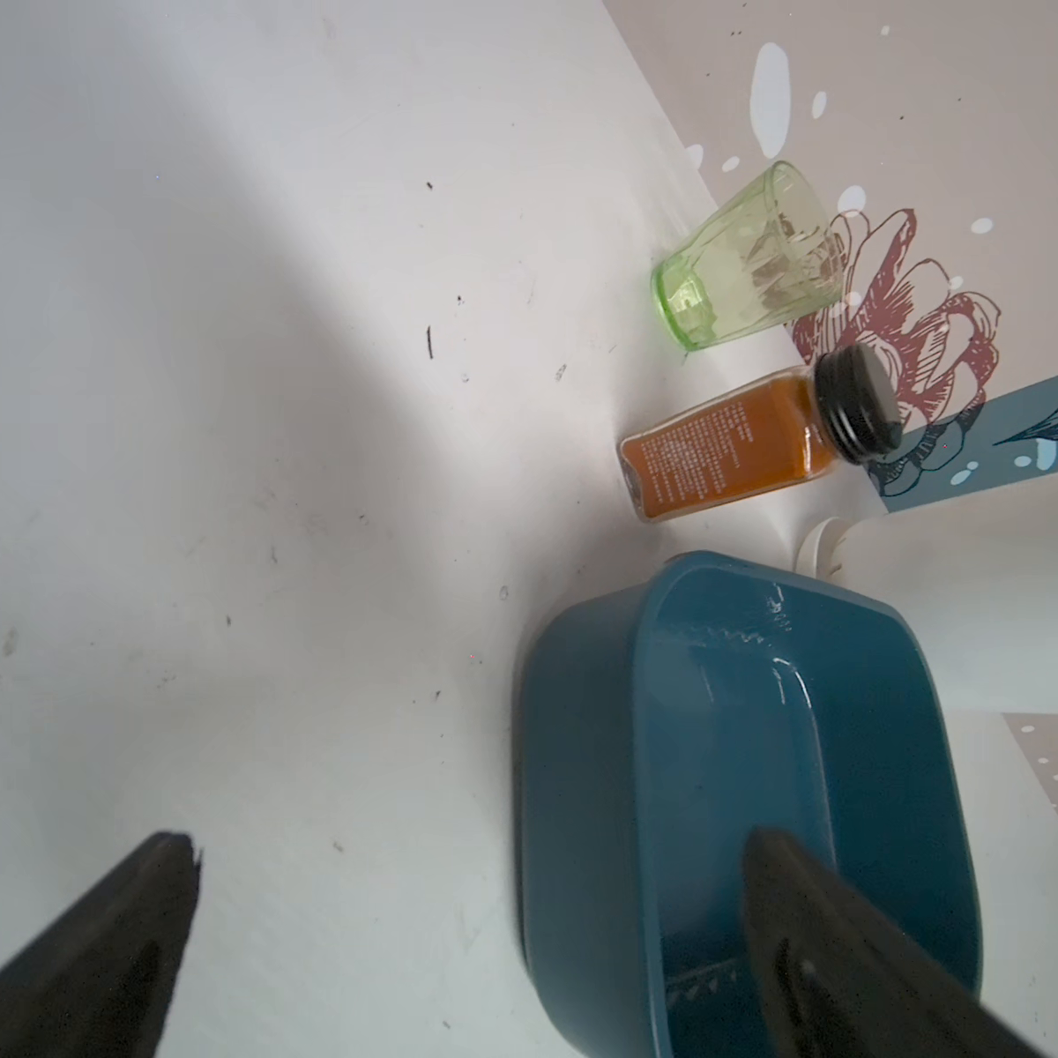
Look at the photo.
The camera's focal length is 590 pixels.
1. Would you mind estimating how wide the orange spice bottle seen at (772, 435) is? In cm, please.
Approx. 4.1 cm.
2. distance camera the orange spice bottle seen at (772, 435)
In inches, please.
Approx. 9.4 in.
